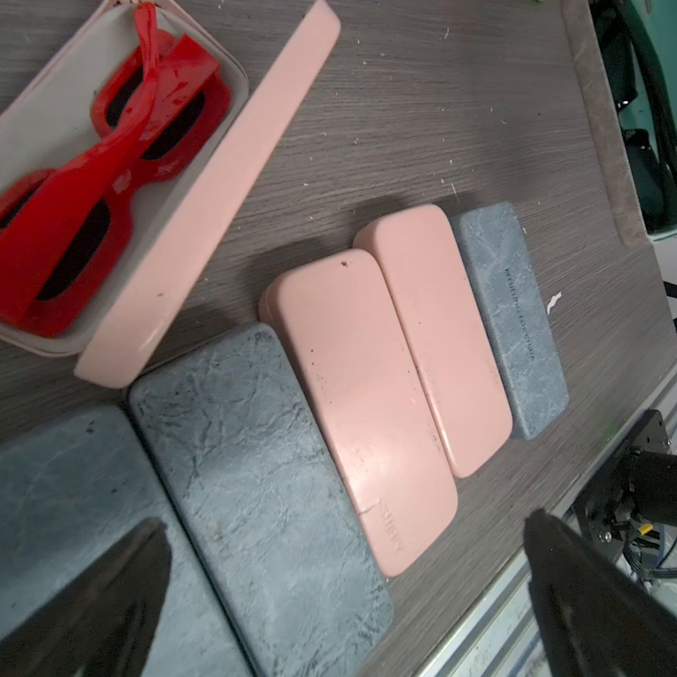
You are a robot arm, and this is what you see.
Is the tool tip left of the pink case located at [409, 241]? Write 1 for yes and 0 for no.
1
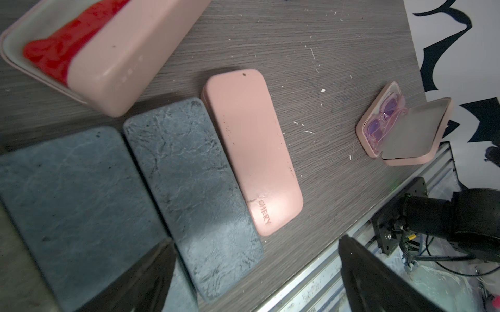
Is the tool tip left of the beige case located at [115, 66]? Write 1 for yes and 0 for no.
0
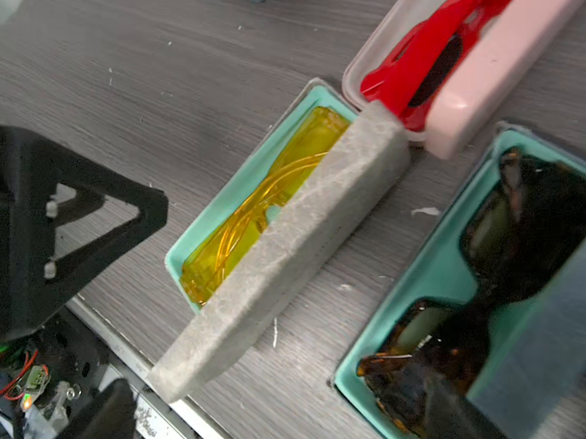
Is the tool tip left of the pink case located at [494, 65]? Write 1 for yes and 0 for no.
1
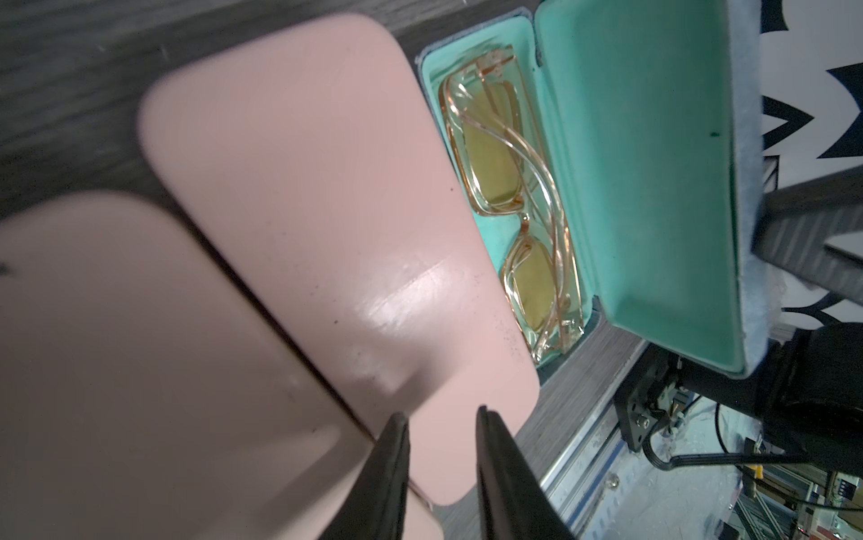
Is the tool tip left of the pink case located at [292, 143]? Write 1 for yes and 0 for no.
0
